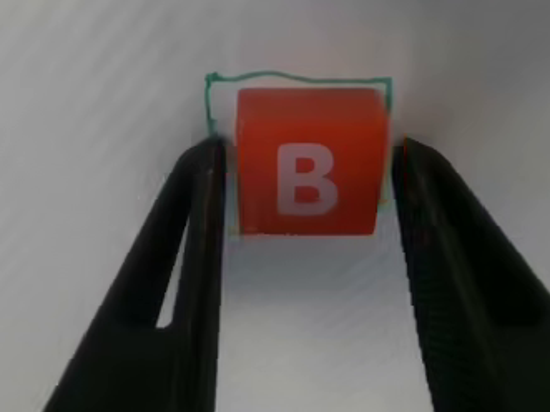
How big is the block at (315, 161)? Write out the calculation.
Actual span ≈ 3.0 cm
Edge pixels: (238, 161), (386, 161)
Apparent span = 386 - 238 = 148 px
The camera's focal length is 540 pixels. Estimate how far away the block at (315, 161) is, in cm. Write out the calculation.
Distance = focal length × actual span / apparent span = 540 × 3.0 / 148 = 10.9 cm
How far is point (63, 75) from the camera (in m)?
0.114
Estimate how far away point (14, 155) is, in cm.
12.4
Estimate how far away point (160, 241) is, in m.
0.098
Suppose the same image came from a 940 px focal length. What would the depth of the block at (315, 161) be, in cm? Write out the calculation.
Distance = focal length × actual span / apparent span = 940 × 3.0 / 148 = 19.1 cm
